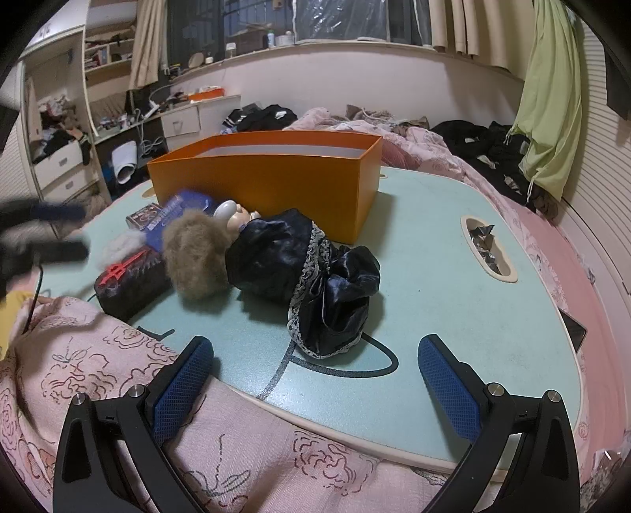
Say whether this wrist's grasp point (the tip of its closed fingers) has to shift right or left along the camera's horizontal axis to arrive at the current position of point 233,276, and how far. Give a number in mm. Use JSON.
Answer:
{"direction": "left", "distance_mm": 47}

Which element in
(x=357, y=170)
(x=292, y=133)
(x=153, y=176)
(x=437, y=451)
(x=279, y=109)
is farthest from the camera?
(x=279, y=109)

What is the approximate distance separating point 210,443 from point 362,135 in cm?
29.2

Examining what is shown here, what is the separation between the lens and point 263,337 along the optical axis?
0.128m

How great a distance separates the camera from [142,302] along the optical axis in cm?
13.8

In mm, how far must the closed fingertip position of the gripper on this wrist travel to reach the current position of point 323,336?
19

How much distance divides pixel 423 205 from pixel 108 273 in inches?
12.16

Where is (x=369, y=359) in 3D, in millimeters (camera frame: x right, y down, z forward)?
(28, 47, 115)

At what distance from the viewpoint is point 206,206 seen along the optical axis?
20.4cm

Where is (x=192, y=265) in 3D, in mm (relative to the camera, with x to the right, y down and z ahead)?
(-76, -1, 137)

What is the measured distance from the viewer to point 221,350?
0.121 m

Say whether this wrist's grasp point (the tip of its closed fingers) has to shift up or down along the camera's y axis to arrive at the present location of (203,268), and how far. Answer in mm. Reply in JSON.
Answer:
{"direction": "up", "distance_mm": 35}

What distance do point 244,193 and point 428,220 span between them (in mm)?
178

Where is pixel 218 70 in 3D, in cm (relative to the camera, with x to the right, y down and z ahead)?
(-69.1, -141.2, 121.1)

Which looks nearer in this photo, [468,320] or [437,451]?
[437,451]

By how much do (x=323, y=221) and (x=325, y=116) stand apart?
1210 millimetres

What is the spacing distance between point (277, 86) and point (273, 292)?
159.6 centimetres

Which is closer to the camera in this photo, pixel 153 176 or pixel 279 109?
pixel 153 176

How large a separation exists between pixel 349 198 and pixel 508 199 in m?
0.946

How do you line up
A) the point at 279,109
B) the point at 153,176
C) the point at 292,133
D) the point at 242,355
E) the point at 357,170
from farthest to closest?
the point at 279,109
the point at 292,133
the point at 153,176
the point at 357,170
the point at 242,355

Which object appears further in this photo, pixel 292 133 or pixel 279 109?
pixel 279 109

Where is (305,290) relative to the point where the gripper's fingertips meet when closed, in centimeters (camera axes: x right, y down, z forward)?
(-0.6, -2.5, -1.3)

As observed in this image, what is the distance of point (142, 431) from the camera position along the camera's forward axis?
0.044m

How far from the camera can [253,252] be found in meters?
0.125

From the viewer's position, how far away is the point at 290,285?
11.8 cm

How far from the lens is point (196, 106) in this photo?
1.071m

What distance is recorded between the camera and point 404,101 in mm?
1031
